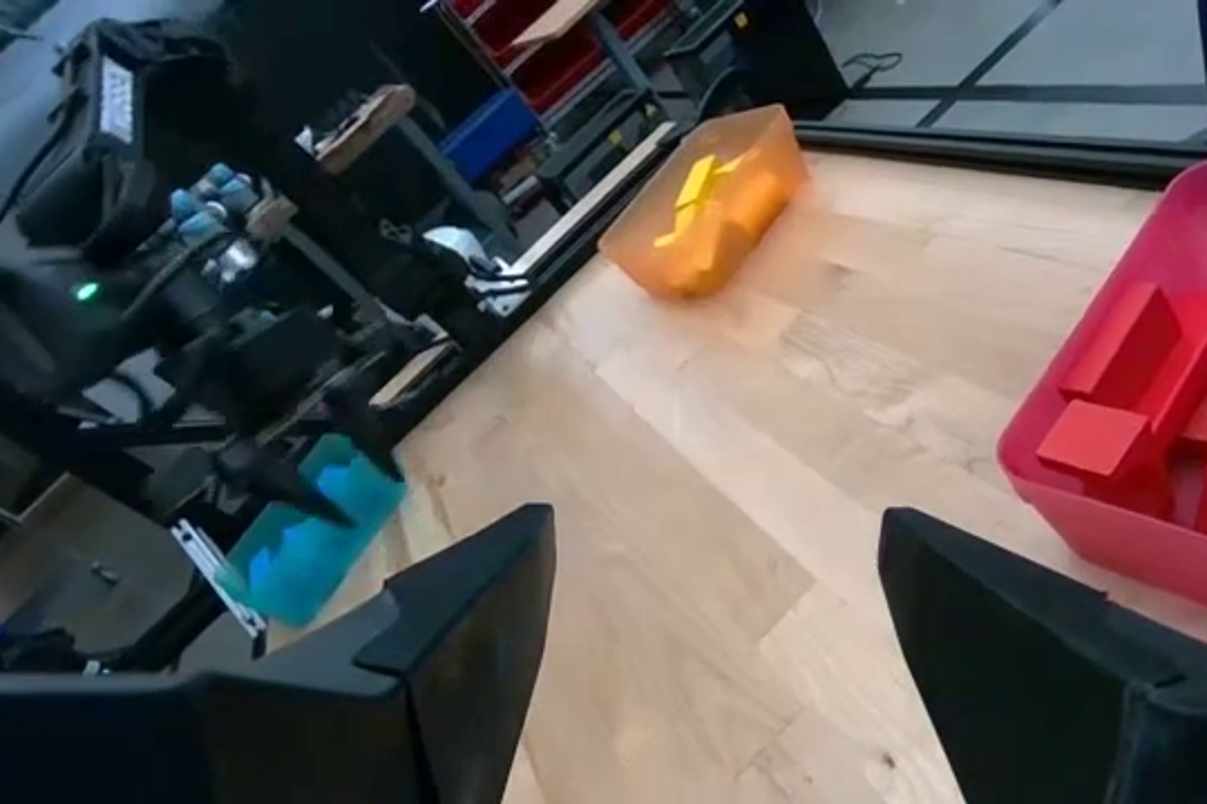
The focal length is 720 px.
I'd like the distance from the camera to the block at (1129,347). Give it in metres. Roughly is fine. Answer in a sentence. The block at (1129,347) has a depth from the camera of 0.30 m.
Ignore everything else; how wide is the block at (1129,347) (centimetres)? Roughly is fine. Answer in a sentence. The block at (1129,347) is roughly 3 cm across.
